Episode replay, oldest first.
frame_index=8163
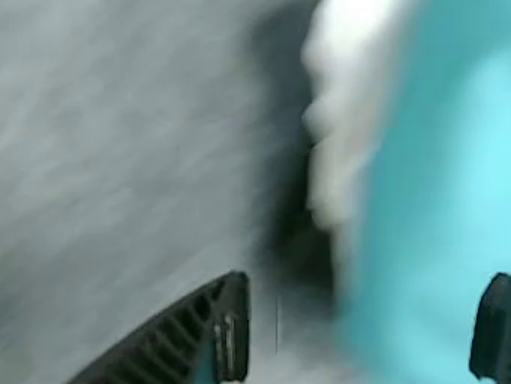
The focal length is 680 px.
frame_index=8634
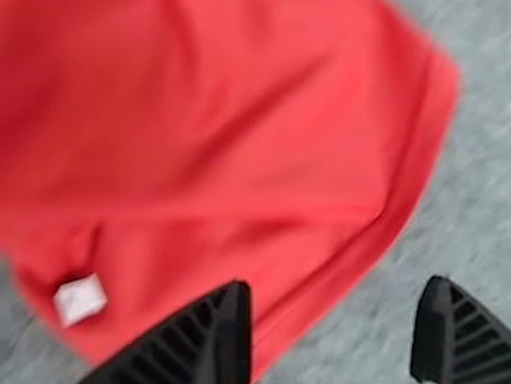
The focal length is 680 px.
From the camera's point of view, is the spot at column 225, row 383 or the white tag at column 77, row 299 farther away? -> The white tag at column 77, row 299.
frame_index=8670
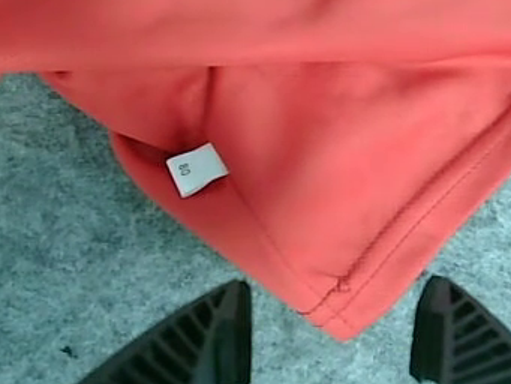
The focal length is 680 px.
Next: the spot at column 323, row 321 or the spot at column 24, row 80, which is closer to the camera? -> The spot at column 323, row 321.
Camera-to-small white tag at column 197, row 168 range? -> Roughly 196 mm.
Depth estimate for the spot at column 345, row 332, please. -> Roughly 199 mm.
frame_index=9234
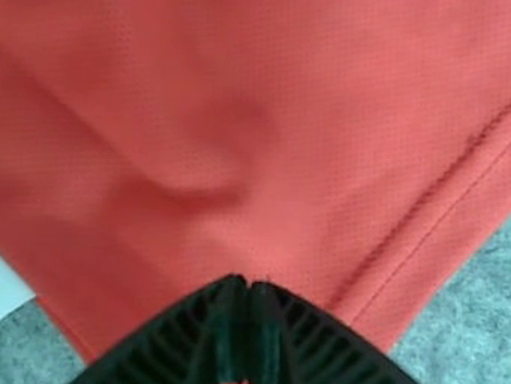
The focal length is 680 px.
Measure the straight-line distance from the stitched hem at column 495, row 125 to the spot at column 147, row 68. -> Roughly 81 mm.
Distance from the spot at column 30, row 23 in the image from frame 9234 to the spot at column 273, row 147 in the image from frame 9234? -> Roughly 61 mm.
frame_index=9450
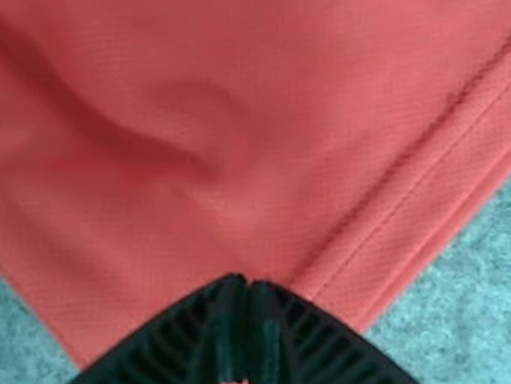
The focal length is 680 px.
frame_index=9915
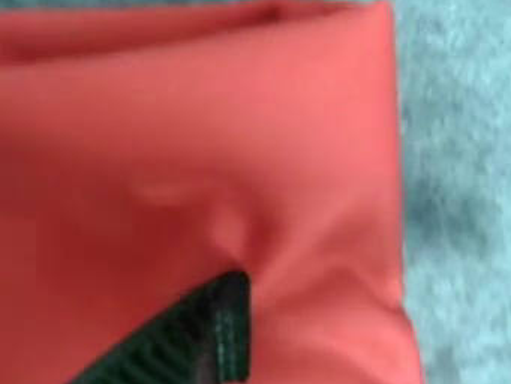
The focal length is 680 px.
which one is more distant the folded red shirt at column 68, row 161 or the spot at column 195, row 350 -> The folded red shirt at column 68, row 161.
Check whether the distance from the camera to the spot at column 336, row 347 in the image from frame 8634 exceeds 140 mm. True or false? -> True.
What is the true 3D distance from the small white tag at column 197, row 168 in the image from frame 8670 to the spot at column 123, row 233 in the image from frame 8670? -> Roughly 40 mm.
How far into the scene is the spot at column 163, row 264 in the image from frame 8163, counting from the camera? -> Roughly 272 mm.
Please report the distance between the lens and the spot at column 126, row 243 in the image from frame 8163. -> Roughly 273 mm.
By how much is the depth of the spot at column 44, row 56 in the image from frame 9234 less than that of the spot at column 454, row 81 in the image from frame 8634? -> 189 mm.
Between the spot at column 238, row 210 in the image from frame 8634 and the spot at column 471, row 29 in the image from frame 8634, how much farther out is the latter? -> Roughly 65 mm.
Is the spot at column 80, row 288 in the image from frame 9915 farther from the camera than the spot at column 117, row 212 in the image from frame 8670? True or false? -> False.
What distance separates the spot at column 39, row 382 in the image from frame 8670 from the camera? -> Roughly 207 mm.
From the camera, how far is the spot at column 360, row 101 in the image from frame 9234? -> Roughly 153 mm.
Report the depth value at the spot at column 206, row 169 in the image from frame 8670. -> Roughly 195 mm.
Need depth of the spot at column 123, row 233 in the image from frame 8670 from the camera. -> Roughly 220 mm.
